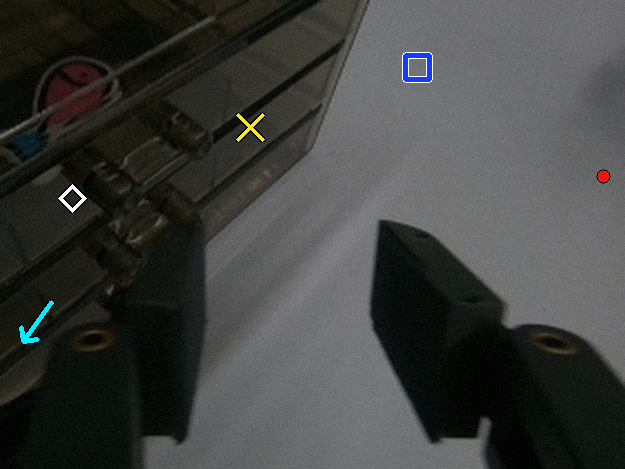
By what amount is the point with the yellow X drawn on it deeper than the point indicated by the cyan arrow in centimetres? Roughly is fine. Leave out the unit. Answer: 4
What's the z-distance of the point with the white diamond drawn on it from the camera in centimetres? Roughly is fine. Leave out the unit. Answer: 11
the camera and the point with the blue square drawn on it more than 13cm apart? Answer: Yep.
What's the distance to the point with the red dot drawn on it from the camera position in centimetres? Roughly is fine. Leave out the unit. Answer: 31
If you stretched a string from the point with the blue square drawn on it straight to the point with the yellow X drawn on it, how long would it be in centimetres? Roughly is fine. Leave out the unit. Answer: 19
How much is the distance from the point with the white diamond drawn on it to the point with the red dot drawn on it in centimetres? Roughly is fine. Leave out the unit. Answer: 31
